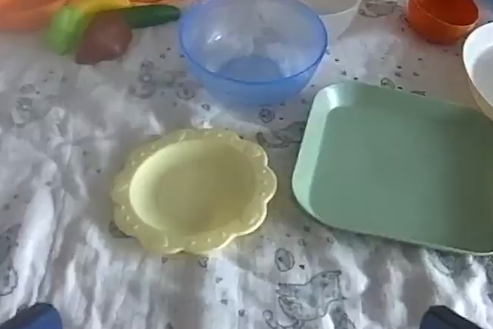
Operator: If a lid made to fit the green square plate seen at column 393, row 163 were put over the small dark orange bowl seen at column 443, row 14, would it be too small?
Robot: no
Operator: Set down on a tray, which would leave less free space on it, the small dark orange bowl seen at column 443, row 14 or the green square plate seen at column 393, row 163?
Robot: the green square plate
Operator: Which vertical rule-of-thirds line is the green square plate seen at column 393, row 163 farther from: left or right?
Robot: left
